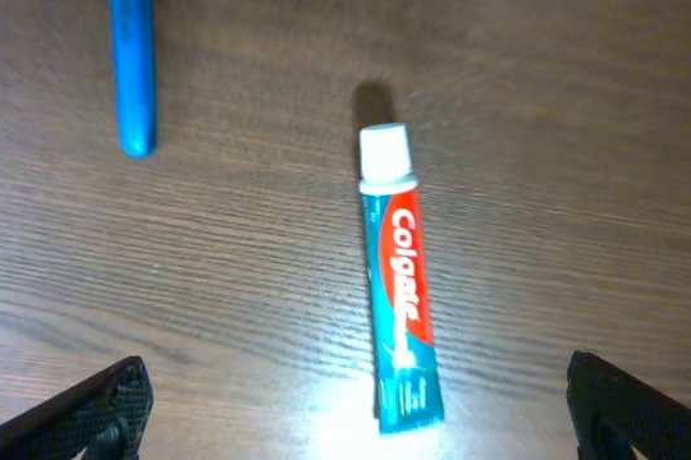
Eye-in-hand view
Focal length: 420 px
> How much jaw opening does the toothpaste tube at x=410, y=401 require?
21 mm
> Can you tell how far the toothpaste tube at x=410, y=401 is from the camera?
185 mm
